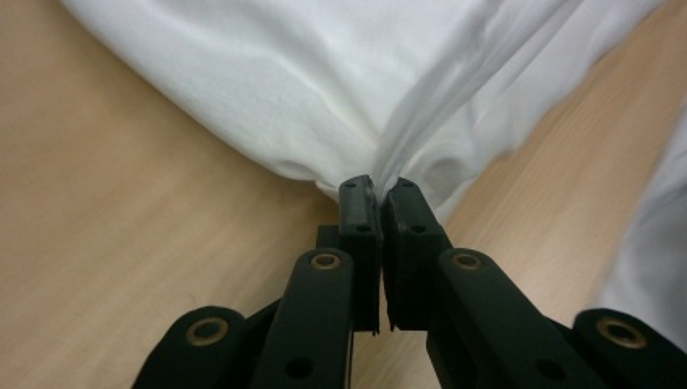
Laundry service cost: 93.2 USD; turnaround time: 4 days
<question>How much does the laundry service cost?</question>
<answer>93.2 USD</answer>
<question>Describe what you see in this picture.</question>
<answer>Black gripper fingers are closed on a piece of white fabric above a light wood-grain surface, with more pale fabric at the right edge.</answer>
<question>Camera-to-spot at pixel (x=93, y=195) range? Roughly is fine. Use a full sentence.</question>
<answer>The spot at pixel (x=93, y=195) lies at roughly 17 centimeters from the camera.</answer>
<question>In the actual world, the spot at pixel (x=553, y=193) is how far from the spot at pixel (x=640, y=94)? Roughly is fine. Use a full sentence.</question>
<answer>The estimated distance from the spot at pixel (x=640, y=94) to the spot at pixel (x=553, y=193) is 10 centimeters.</answer>
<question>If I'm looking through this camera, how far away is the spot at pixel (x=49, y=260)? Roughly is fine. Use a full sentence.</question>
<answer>The spot at pixel (x=49, y=260) appears at a camera distance of 15 centimeters.</answer>
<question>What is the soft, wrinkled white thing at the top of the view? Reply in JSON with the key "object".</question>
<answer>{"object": "cloth"}</answer>
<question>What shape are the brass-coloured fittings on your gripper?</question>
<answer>Round, like rings</answer>
